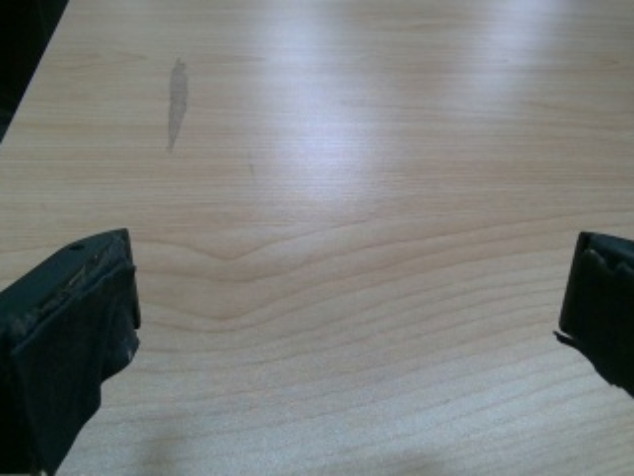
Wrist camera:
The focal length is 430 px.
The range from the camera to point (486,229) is 183 millimetres.
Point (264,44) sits 283 millimetres from the camera.
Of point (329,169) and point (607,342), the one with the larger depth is point (329,169).
